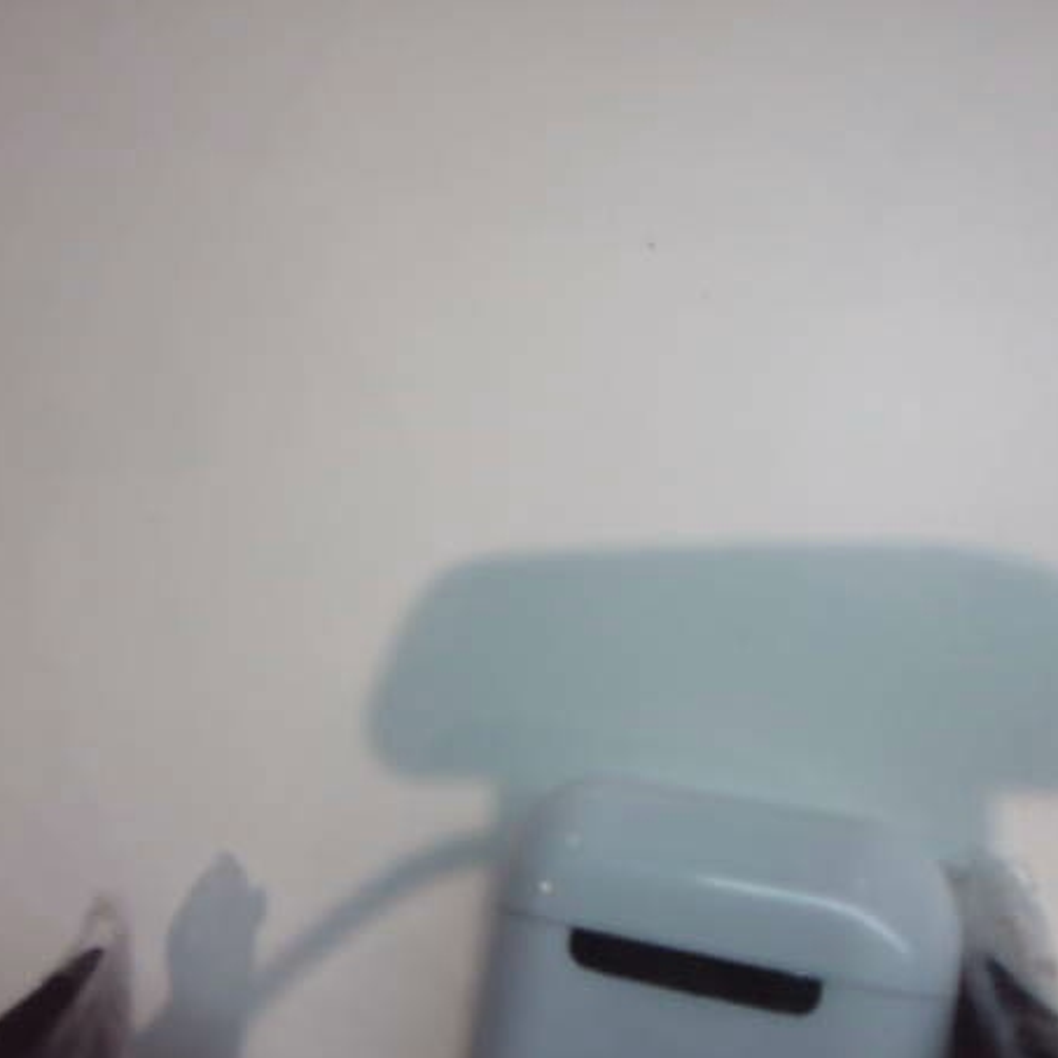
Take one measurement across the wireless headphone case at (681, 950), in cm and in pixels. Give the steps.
True size ≈ 4.2 cm
Opposite edges: (491, 950), (958, 950)
Apparent size = 958 − 491 = 467 px
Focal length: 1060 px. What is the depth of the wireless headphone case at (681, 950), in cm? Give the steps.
Distance from the camera = focal length × true size / apparent size = 1060 × 4.2 / 467 = 9.5 cm
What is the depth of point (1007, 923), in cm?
10.7
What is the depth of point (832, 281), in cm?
13.0
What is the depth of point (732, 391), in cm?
12.9
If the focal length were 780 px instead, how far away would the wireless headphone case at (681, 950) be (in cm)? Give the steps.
Distance from the camera = focal length × true size / apparent size = 780 × 4.2 / 467 = 7.0 cm
